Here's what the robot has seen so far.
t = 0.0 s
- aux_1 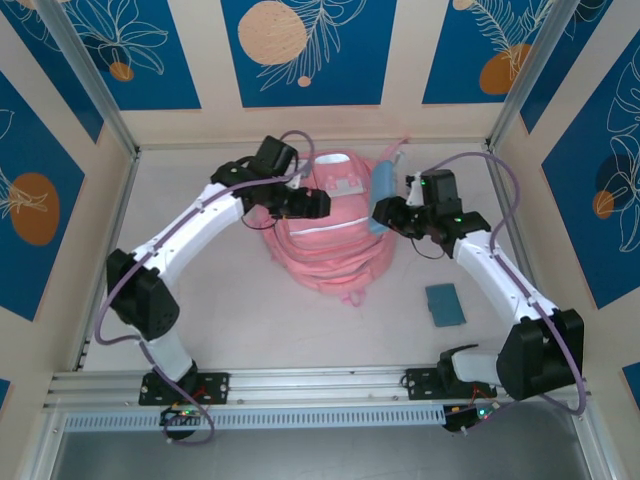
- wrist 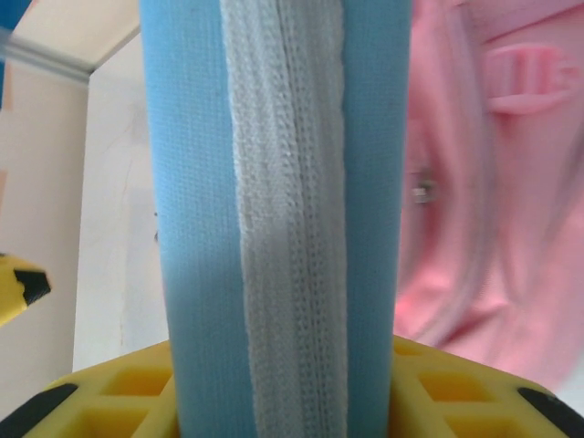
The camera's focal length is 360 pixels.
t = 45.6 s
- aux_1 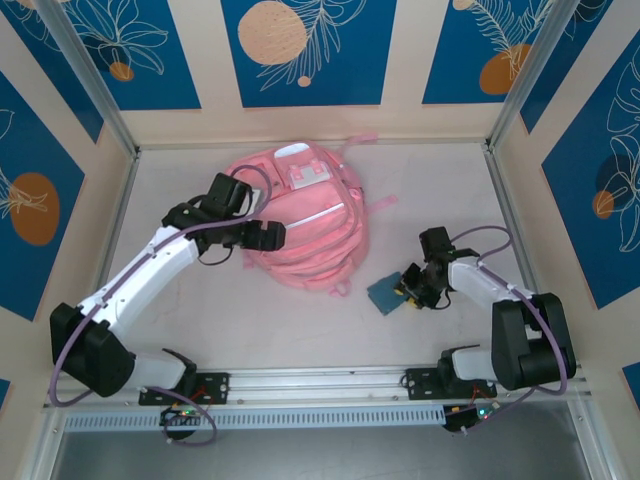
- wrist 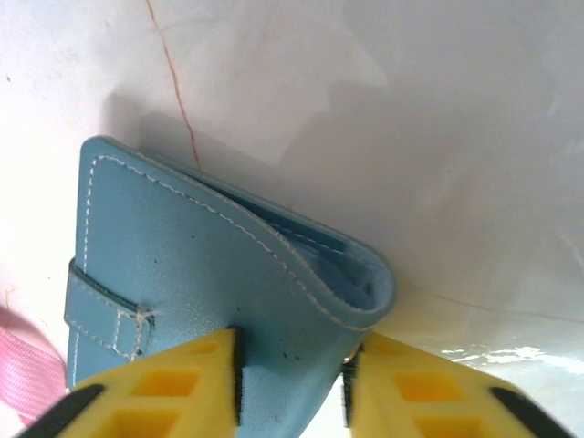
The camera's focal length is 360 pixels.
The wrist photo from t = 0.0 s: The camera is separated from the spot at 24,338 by 0.663 m.
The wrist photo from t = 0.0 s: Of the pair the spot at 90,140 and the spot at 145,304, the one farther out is the spot at 90,140.
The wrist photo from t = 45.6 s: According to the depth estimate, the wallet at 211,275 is 0.080 m from the camera.
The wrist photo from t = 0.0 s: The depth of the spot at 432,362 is 0.073 m.
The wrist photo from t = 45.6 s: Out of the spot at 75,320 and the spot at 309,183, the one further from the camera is the spot at 75,320.
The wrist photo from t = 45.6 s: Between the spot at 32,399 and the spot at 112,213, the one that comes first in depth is the spot at 112,213.
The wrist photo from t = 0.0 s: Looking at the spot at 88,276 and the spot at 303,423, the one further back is the spot at 88,276.
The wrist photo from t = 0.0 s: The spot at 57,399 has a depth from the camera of 0.059 m.
